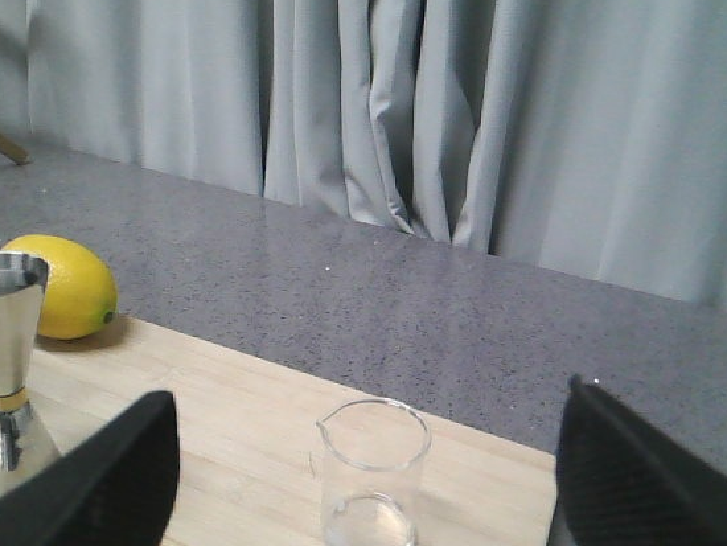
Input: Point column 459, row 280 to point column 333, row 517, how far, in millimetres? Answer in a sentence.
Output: It comes to 356 millimeters.
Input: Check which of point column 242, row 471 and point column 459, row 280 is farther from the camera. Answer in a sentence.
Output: Point column 459, row 280 is further.
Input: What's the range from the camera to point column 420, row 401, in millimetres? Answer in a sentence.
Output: The depth is 440 millimeters.
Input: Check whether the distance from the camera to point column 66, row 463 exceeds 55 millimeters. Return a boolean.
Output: true
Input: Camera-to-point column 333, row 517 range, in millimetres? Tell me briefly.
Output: Roughly 295 millimeters from the viewpoint.
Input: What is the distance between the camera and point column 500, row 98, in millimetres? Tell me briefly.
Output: Close to 613 millimeters.
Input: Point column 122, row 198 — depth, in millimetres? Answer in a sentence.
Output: Point column 122, row 198 sits about 743 millimeters away.
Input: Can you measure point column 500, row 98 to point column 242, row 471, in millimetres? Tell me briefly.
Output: About 428 millimeters.
